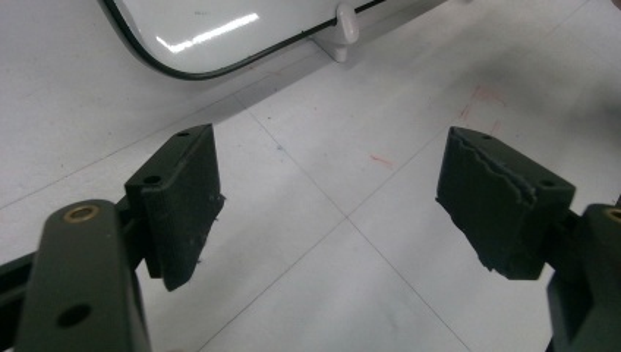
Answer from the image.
Query: Depth of the small white peg seen at (346, 25) from the viewer?
Result: 18.6 cm
Query: Between point (182, 119) and point (135, 206), which is at greater depth?
Result: point (182, 119)
Query: Farther one, point (440, 47) or point (265, 291)?
Result: point (440, 47)
Query: What's farther from the viewpoint: point (500, 191) or point (601, 28)?
Result: point (601, 28)
Query: Between point (265, 291) and the small white peg seen at (346, 25), how far is it?
Result: 15.2 cm
Query: What's the distance from my viewpoint to point (186, 320)?
Result: 12.2 cm
